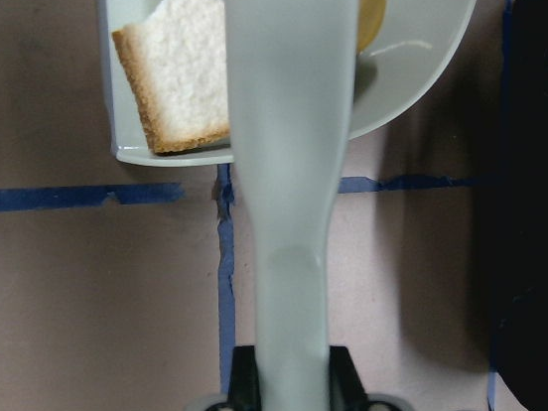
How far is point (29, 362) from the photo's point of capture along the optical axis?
0.708 feet

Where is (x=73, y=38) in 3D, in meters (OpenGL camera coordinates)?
(-0.092, 0.077, -0.210)

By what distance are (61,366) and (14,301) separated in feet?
0.131

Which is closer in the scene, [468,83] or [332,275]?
[332,275]

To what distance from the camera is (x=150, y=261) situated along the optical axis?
0.238 meters

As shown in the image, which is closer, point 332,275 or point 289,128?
point 289,128

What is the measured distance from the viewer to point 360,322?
30.4 centimetres

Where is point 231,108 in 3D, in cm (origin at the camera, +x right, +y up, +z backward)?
(-1.3, 3.0, -14.4)

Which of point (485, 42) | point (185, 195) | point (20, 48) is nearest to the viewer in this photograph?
point (20, 48)

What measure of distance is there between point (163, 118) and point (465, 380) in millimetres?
295

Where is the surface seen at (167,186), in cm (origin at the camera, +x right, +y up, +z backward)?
(-5.6, 1.0, -23.9)

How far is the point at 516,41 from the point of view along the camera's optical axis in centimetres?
33.4

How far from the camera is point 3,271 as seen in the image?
0.208 m

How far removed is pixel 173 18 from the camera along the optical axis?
0.218m

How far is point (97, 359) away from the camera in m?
0.230

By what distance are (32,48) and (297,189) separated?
145mm

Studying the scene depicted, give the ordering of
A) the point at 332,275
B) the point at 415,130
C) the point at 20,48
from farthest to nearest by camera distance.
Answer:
1. the point at 415,130
2. the point at 332,275
3. the point at 20,48

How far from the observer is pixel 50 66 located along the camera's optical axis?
0.679 ft

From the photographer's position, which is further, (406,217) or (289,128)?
(406,217)

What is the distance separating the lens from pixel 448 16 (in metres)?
0.240

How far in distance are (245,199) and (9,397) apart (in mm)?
162

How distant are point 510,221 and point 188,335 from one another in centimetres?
23.9
